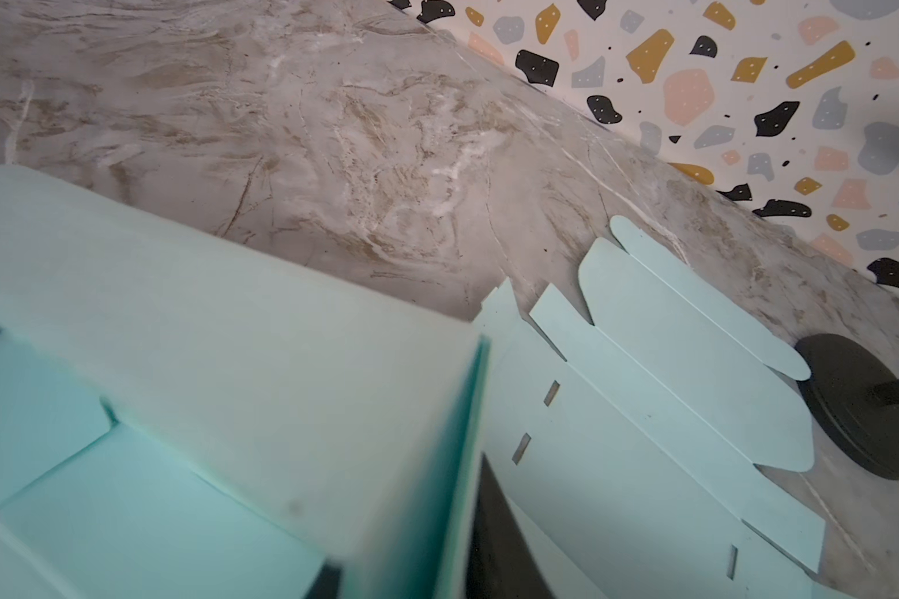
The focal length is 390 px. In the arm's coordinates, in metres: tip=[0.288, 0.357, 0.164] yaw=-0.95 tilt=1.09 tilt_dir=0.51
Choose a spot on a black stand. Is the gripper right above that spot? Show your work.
Black stand: at (861, 405)
Spot straight below the gripper: (364, 509)
Gap right in the image ≈ 0.407 m
Gap up in the image ≈ 0.072 m
Image right, in the arm's axes = (cos(yaw), sin(yaw)) = (cos(-0.95), sin(-0.95)) = (0.582, -0.813)
Image up, in the arm's axes = (-sin(yaw), cos(yaw)) = (0.813, 0.582)
Move = gap right × image right + gap up × image up = 0.407 × (0.582, -0.813) + 0.072 × (0.813, 0.582) = (0.295, -0.289) m
Goal = tip + move = (0.288, 0.357) + (0.295, -0.289) = (0.583, 0.068) m
Distance to move = √(0.295² + (-0.289)²) = 0.413 m
Lined up (within 0.02 m)? 0.413 ≥ 0.02, so no
